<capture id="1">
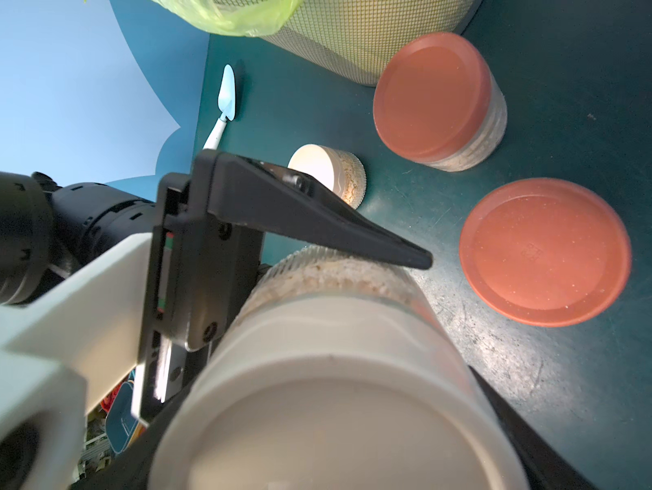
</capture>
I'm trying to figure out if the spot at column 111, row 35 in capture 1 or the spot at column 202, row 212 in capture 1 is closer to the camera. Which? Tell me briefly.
the spot at column 202, row 212 in capture 1
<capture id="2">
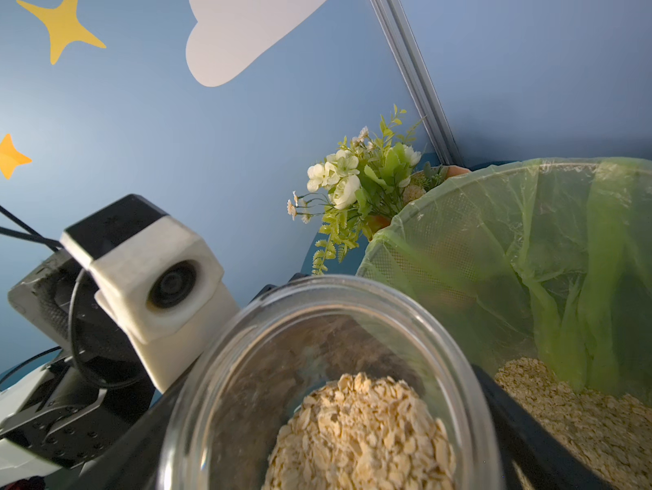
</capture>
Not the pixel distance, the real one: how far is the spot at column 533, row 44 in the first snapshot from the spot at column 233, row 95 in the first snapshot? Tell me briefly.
48.0cm
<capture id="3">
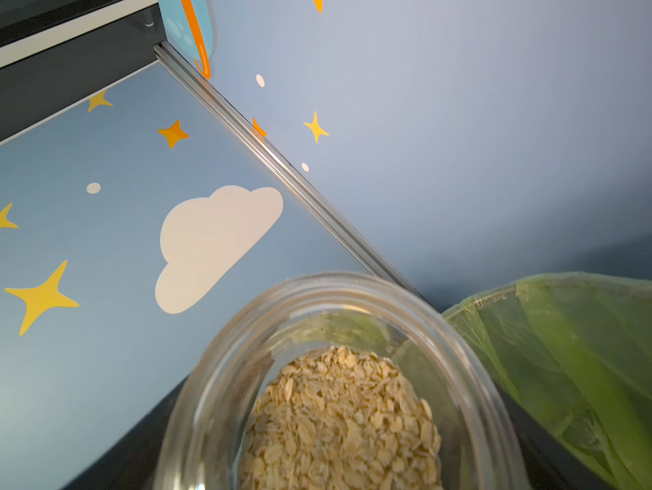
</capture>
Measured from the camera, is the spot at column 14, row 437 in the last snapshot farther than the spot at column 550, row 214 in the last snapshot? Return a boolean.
True
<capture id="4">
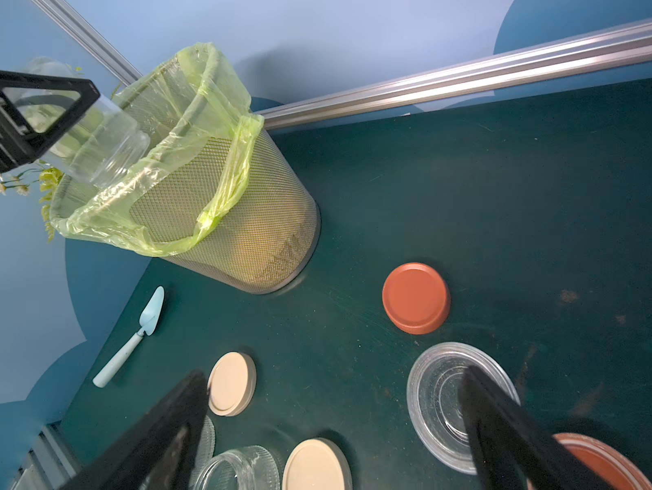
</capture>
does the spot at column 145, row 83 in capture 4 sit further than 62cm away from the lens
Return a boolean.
False
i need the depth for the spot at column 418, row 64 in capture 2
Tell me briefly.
51.8cm or so.
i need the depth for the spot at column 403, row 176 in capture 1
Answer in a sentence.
Its depth is about 32.5cm.
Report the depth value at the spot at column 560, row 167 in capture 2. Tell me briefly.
Somewhere near 22.7cm.
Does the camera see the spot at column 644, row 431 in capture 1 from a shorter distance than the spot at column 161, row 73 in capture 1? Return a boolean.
True
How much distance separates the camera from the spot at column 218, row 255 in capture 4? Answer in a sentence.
I'd say 36.6cm.
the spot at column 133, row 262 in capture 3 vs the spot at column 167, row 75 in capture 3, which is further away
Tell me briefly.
Probably the spot at column 167, row 75 in capture 3.
